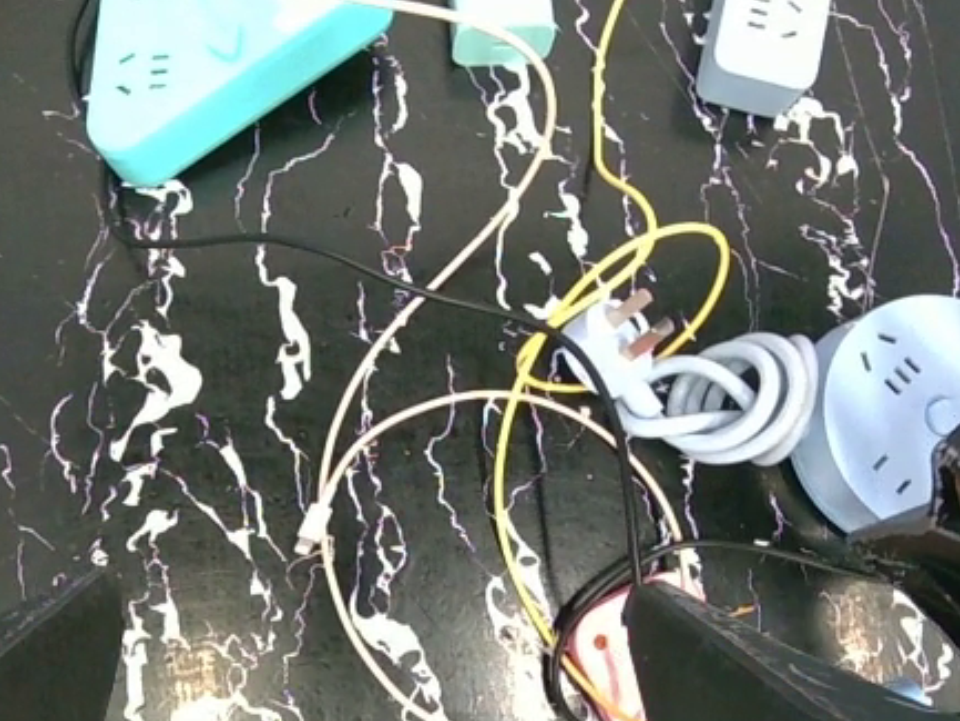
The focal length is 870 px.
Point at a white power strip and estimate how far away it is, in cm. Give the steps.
Position in the image: (766, 38)
Opposite edges: (712, 9), (825, 32)
Size in pixels = √((825 − 712)² + (32 − 9)²) = 115 px
Physical size ≈ 4.8 cm
Distance from the camera = focal length × physical size ÷ size in pixels = 870 × 4.8 ÷ 115 = 36.3 cm
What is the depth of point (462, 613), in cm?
34.8
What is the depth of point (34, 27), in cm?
37.7
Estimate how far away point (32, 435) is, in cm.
35.1
